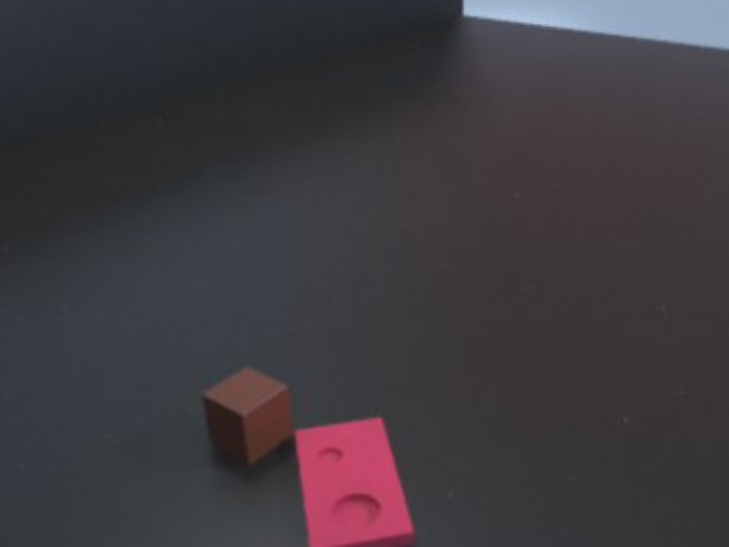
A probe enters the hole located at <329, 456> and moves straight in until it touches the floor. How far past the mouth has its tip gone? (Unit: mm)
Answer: 3 mm
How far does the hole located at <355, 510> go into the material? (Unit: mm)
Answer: 5 mm
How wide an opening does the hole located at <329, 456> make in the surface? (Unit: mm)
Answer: 18 mm
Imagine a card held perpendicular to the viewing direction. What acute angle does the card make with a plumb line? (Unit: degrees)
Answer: 27 deg
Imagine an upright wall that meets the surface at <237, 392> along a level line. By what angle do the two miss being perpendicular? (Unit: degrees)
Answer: 0 deg
